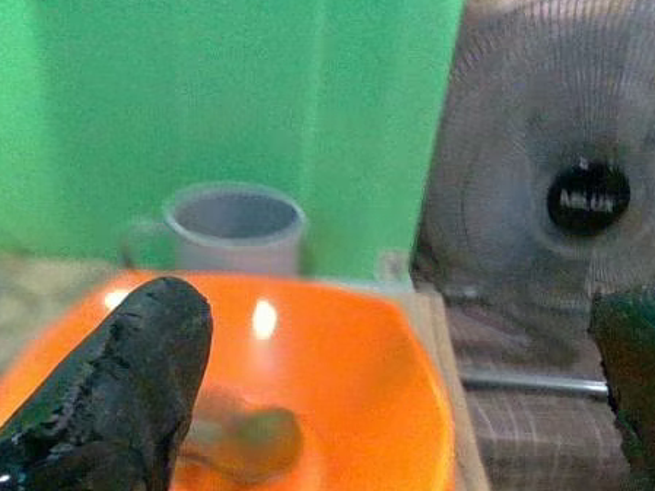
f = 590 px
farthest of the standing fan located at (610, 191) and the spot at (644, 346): the standing fan located at (610, 191)
